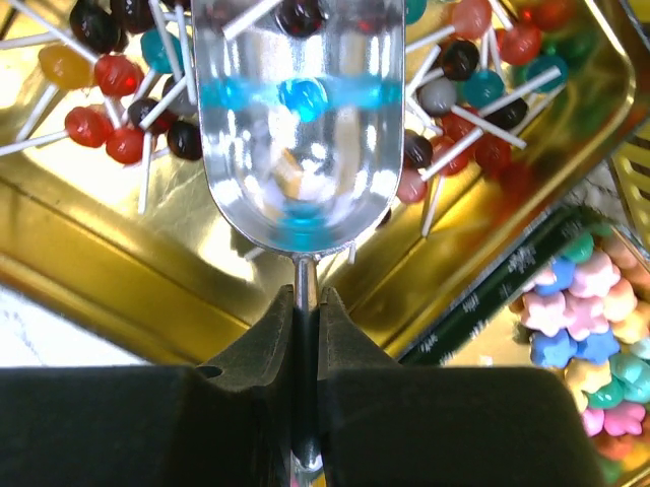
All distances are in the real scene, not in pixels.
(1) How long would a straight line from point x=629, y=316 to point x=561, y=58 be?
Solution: 13.7 cm.
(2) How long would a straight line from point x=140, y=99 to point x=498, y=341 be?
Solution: 20.1 cm.
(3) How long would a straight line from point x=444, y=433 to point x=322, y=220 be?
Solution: 8.7 cm.
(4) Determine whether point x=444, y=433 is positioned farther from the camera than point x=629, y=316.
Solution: No.
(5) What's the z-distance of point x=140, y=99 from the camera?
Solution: 13.6 cm.
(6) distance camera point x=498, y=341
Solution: 21.3 cm.
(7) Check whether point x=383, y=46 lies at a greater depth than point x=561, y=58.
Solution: No.
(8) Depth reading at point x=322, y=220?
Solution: 11.3 cm.
